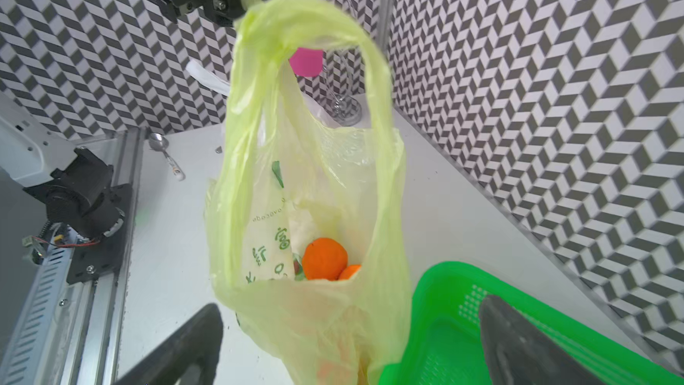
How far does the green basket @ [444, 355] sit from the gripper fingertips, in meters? 0.380 meters
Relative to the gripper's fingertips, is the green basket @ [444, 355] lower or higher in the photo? lower
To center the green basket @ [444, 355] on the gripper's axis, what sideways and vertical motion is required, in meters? 0.161 meters to the right; 0.307 meters down
